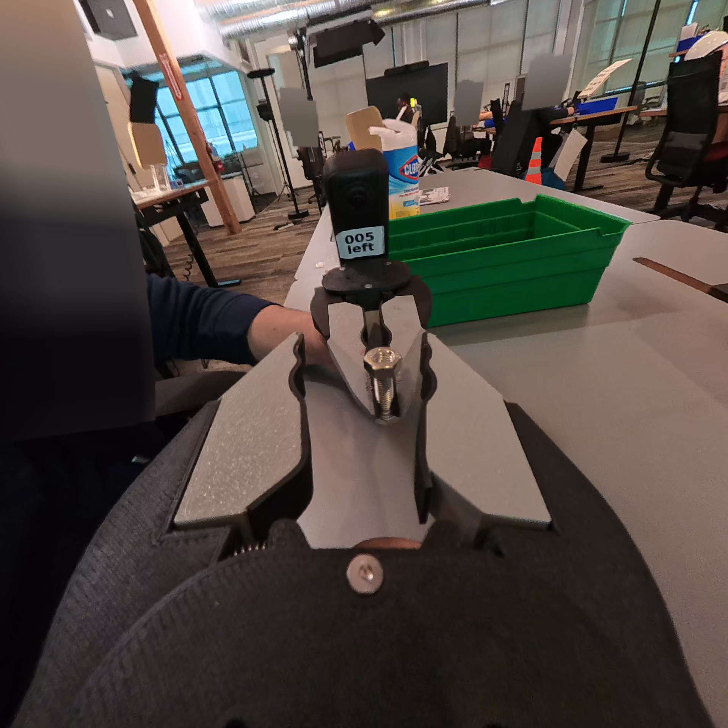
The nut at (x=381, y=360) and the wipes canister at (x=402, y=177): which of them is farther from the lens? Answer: wipes canister
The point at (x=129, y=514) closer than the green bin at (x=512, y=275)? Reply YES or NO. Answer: YES
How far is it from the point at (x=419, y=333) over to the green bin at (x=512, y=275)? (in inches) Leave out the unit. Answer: 9.6
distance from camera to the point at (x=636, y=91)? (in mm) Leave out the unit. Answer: 4855
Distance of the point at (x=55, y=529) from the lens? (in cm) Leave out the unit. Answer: 24.2
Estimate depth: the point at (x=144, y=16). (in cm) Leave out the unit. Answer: 338.1
